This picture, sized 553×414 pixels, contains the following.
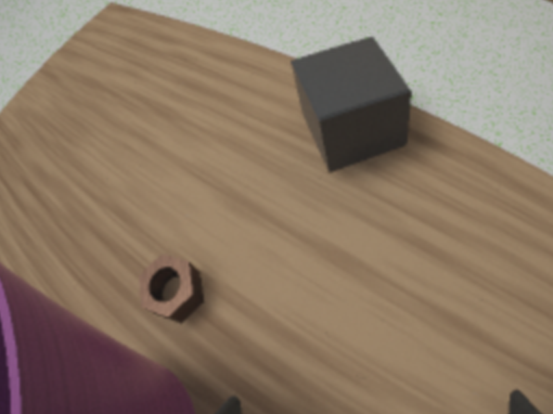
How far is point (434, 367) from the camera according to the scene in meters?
0.145

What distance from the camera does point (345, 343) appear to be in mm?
158

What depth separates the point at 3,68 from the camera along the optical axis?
348mm

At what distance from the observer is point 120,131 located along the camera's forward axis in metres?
0.247

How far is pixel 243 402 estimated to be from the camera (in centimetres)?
15.6

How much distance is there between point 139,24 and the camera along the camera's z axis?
11.99 inches

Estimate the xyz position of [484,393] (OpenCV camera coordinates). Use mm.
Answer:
(80, 74, 135)

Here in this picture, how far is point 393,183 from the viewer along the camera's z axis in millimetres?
188

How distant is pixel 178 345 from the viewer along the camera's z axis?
0.174 meters

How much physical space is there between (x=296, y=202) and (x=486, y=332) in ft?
0.341

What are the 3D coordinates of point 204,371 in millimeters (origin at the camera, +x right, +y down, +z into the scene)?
(-33, 69, 166)

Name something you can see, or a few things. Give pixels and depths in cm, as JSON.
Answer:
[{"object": "cube", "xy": [352, 102], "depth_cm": 16.3}, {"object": "nut", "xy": [161, 278], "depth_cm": 18.4}, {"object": "cup", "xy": [50, 378], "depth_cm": 7.4}]
